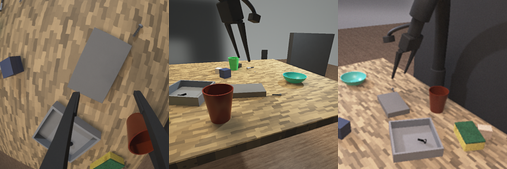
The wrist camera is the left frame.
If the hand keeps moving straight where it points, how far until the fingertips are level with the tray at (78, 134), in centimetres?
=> 7.7
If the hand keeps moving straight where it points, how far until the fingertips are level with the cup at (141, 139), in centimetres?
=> 3.4
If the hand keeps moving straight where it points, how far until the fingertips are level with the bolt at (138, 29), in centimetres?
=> 15.8
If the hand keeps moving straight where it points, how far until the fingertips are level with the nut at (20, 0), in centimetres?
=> 21.7
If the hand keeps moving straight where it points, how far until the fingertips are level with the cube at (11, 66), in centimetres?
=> 11.0
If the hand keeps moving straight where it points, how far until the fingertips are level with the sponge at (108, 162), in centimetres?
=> 1.1
